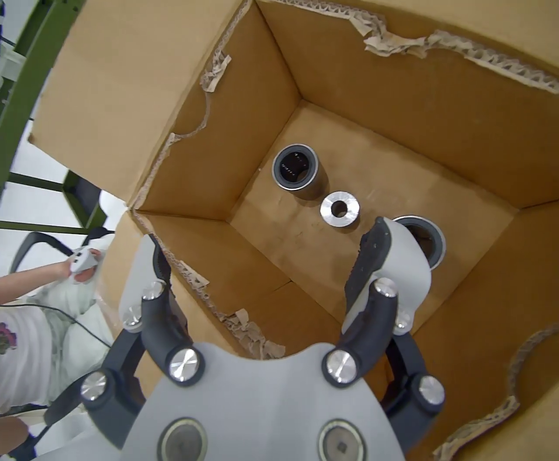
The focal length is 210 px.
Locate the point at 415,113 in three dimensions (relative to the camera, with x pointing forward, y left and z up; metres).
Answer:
(0.175, -0.124, 0.094)

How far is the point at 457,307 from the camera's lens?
0.19m

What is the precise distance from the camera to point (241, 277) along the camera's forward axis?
21.4 centimetres

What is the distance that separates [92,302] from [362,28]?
0.83 m

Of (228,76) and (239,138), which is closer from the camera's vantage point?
(228,76)

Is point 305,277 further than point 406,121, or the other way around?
point 305,277

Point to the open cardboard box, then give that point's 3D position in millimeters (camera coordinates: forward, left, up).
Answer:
(393, 109), at (191, -113, 105)

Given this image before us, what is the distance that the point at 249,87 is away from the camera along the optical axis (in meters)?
0.22

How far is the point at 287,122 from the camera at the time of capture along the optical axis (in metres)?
0.30

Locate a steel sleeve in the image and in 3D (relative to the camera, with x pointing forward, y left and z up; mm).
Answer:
(433, 246), at (170, -134, -22)

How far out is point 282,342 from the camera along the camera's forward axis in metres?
0.17

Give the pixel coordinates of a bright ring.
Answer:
(339,210)

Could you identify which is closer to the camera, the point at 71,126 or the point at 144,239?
the point at 144,239

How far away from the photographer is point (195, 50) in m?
0.17

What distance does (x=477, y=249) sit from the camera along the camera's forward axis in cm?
20.4

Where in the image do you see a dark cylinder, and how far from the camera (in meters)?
(296,170), 0.266 meters

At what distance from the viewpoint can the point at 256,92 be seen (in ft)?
0.75

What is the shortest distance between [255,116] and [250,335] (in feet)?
0.77

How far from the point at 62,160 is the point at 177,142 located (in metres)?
0.12

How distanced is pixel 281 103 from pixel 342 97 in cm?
8.2

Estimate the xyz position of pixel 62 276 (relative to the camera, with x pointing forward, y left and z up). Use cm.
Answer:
(57.3, 62.9, -16.8)
